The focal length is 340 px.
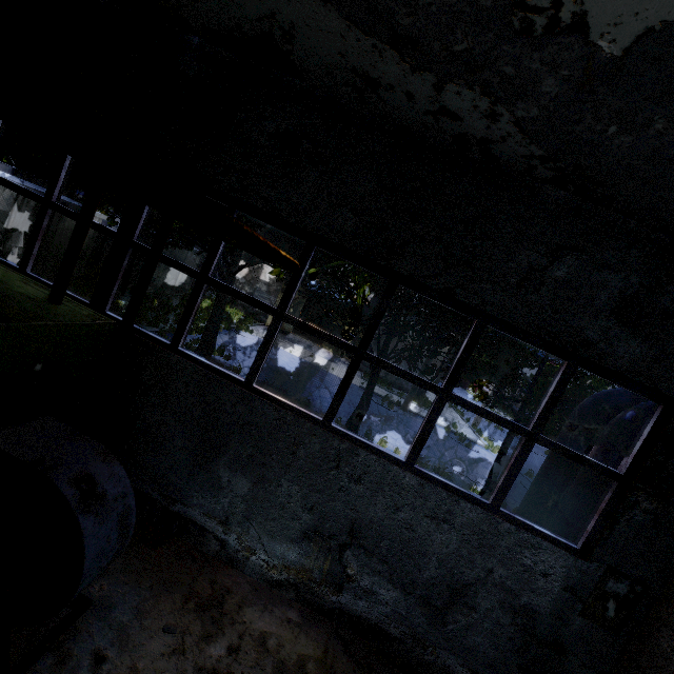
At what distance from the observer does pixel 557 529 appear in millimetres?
5629

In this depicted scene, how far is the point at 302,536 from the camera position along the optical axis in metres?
5.04

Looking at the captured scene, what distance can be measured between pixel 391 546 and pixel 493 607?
1.64 meters

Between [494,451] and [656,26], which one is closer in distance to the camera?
[656,26]

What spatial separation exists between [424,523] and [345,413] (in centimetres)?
1061

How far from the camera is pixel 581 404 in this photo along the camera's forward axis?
21.2 feet

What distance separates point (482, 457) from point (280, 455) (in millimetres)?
17205

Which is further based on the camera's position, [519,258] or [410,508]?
[410,508]

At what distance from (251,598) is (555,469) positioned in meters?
5.75

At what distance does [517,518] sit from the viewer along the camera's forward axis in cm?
472

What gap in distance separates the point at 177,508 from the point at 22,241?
13.2m

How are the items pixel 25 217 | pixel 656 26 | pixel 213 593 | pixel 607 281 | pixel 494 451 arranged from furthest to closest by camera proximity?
pixel 494 451 > pixel 25 217 > pixel 213 593 > pixel 607 281 > pixel 656 26

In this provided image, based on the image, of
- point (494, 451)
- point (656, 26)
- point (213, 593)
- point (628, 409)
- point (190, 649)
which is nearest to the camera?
point (656, 26)

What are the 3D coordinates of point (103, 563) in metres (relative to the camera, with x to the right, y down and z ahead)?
(-2.27, 2.21, 3.28)

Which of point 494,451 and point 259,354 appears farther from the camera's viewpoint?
point 494,451

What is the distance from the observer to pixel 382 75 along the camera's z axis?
12.5 ft

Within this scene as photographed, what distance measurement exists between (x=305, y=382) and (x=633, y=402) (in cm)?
1314

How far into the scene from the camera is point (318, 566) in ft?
16.5

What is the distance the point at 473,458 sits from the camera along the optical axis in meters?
17.7

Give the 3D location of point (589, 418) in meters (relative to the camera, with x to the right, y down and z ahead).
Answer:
(4.68, 1.52, 6.26)

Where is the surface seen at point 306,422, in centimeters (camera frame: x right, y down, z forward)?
(-44, 126, 493)

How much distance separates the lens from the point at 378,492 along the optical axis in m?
4.87

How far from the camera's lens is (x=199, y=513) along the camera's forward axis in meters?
5.20
